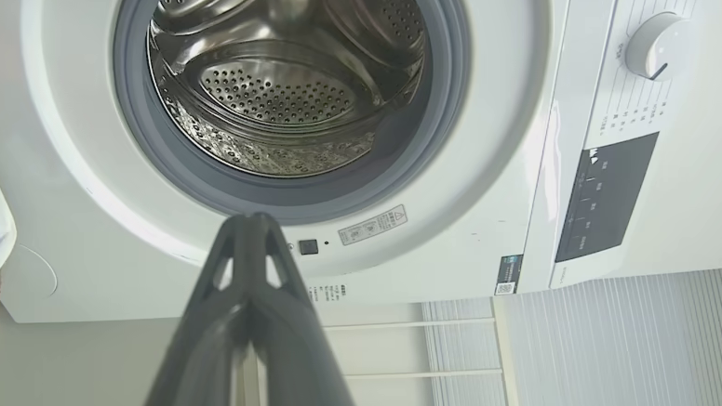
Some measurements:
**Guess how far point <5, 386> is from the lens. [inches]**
23.5in

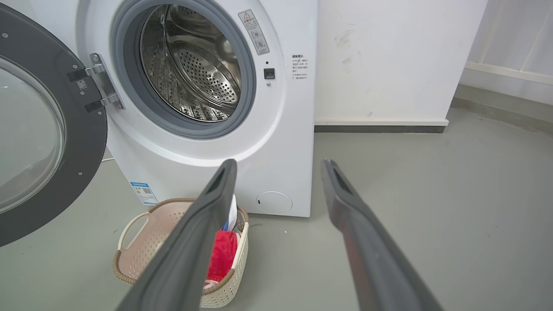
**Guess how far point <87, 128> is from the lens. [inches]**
19.3in

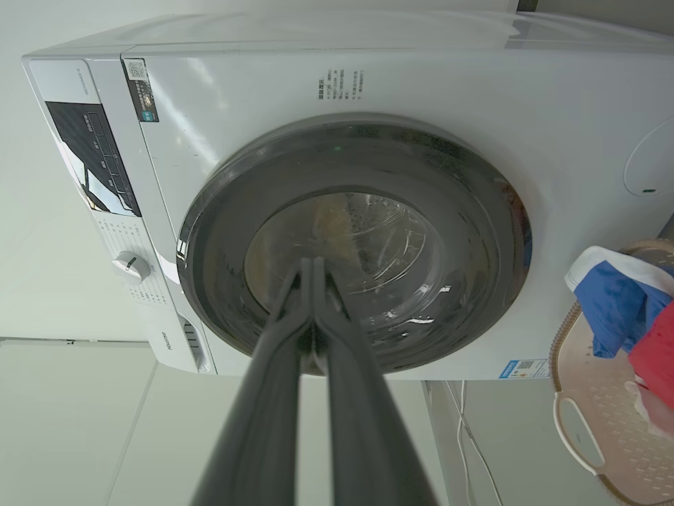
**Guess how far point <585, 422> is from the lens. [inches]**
20.5in

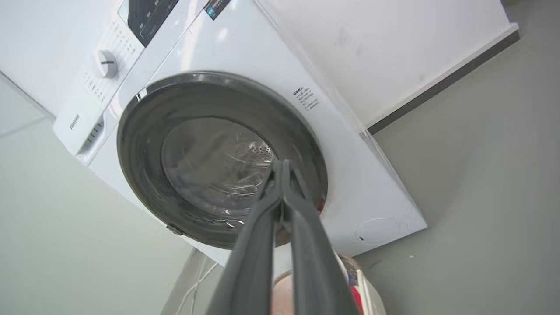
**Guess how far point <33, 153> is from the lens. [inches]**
41.2in

